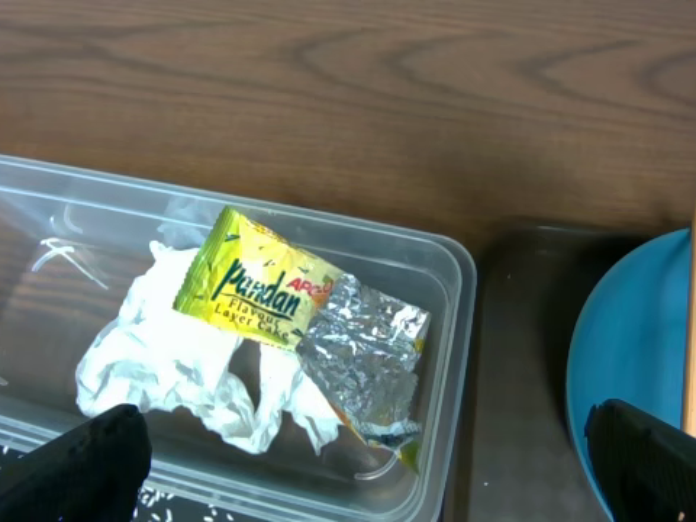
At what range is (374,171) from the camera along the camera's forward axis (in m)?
0.35

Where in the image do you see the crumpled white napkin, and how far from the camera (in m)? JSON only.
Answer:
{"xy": [173, 361], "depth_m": 0.259}

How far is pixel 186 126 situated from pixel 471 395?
0.30 meters

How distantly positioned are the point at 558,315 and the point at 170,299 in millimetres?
239

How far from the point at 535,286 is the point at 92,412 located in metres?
0.28

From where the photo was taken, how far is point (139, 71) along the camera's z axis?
0.42 metres

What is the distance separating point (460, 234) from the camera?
32.6 centimetres

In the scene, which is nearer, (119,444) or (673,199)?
(119,444)

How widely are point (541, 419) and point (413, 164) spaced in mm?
195

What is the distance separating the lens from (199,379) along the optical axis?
258 millimetres

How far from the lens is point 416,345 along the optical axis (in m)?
0.25

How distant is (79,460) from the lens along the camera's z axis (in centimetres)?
7.6

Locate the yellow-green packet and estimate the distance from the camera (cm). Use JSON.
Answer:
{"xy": [260, 283], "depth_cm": 24.3}

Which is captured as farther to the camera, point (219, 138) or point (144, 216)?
point (219, 138)

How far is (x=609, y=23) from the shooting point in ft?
1.28

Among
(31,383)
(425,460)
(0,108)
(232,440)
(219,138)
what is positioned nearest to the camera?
(425,460)

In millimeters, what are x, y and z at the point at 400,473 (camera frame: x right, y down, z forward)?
(31, 124, 273)

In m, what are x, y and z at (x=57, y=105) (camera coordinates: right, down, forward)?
(-0.249, -0.134, 0.409)

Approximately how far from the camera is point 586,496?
0.25 m
